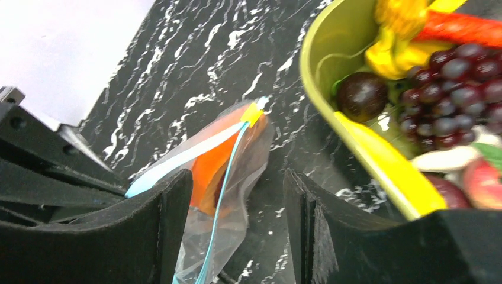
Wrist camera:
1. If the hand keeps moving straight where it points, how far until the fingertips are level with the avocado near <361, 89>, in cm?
16.2 centimeters
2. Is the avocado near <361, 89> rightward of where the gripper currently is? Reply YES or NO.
YES
